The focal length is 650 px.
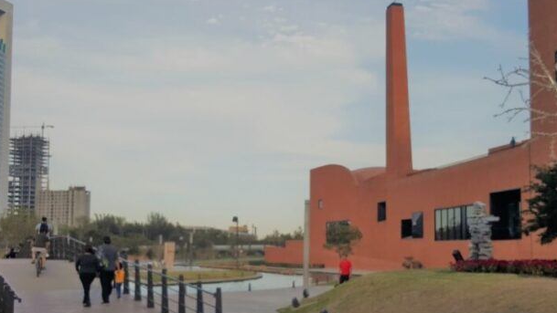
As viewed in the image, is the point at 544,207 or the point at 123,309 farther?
the point at 544,207

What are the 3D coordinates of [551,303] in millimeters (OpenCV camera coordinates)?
(4276, 2309, 10016)

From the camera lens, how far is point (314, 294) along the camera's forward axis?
2274 cm

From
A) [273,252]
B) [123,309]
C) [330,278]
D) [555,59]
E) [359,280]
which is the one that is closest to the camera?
[123,309]

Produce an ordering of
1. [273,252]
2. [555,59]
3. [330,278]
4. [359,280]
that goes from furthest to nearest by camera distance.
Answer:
[273,252] > [330,278] > [555,59] > [359,280]

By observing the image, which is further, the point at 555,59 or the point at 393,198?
the point at 393,198

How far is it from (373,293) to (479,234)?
578 centimetres

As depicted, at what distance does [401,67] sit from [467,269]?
102ft

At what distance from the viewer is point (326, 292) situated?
19166 millimetres

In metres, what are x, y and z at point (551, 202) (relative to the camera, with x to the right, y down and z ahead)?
(7.79, 1.31, 18.42)

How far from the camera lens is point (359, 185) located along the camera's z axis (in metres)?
53.7

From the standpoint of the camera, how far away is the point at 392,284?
621 inches

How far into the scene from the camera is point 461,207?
37486 mm

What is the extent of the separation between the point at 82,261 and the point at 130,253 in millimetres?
45202

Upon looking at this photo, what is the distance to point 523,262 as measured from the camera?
52.5 feet

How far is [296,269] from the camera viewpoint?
58.8m

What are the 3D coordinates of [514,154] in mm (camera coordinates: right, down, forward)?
(11622, -82, 31911)

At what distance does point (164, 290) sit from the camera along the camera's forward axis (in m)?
14.2

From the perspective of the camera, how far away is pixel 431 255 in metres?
40.4

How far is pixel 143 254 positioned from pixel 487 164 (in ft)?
115

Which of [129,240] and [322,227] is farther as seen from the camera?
[129,240]

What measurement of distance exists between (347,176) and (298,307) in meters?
38.0

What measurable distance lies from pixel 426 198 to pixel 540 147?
531 inches
